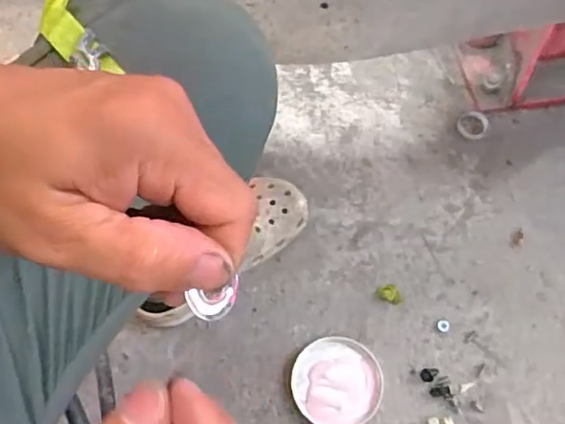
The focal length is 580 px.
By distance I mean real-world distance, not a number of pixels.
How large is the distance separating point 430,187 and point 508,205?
112 mm

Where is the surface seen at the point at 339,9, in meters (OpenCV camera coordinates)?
(0.060, -0.214, 0.612)

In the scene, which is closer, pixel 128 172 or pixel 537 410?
pixel 128 172

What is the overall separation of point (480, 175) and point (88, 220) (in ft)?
2.429

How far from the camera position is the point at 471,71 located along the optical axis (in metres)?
0.881

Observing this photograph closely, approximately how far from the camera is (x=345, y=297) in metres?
0.744

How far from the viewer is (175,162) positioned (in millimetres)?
175

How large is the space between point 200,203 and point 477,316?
0.640 m

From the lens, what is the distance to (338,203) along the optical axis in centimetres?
80.4

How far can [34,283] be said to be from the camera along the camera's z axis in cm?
32.0

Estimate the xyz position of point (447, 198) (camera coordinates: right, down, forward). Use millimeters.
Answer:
(230, -19, 810)

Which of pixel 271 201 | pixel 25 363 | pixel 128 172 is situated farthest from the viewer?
pixel 271 201

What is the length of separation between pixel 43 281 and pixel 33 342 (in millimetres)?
34

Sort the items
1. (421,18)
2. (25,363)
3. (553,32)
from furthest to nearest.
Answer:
(553,32)
(421,18)
(25,363)

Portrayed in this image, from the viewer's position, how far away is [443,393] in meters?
0.694

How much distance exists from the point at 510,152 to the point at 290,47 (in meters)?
0.391

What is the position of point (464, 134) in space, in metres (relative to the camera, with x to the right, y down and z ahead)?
(0.265, -0.113, 0.844)

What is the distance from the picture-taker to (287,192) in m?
0.745

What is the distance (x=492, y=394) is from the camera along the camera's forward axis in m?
0.703

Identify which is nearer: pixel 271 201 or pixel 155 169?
pixel 155 169

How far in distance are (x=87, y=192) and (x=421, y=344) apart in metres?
0.621

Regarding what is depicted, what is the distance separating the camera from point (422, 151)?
2.766ft

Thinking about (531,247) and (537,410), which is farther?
(531,247)
